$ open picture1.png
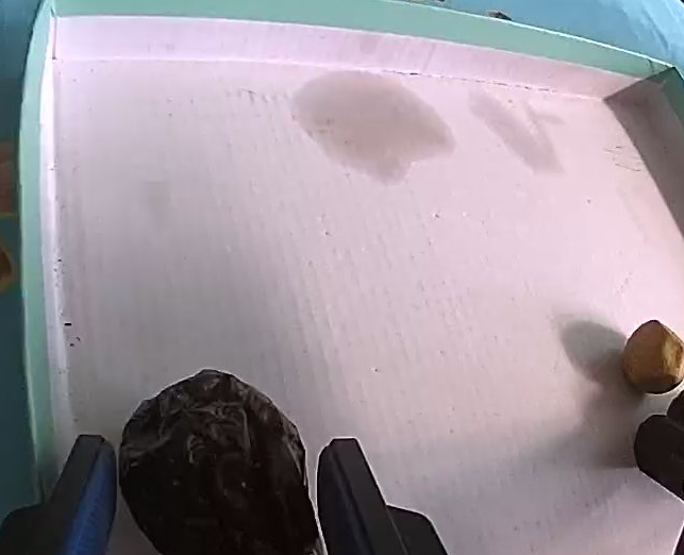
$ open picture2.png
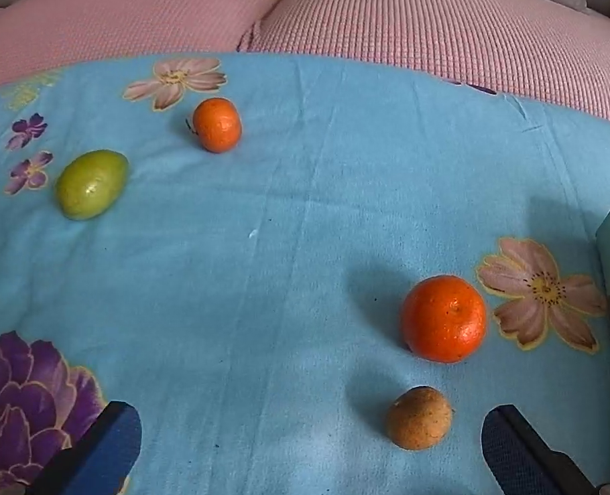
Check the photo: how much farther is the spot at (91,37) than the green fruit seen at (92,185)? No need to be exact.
Looks like 204 millimetres.
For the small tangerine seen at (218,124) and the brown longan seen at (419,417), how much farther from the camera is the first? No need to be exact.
Approximately 105 millimetres.
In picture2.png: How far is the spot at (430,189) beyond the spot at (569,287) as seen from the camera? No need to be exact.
The spot at (430,189) is farther by 40 millimetres.
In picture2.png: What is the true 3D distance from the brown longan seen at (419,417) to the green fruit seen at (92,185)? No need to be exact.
About 212 millimetres apart.
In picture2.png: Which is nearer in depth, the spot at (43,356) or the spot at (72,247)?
Should be the spot at (43,356).
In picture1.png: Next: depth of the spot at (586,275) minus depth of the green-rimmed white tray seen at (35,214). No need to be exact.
The spot at (586,275) is farther by 97 millimetres.
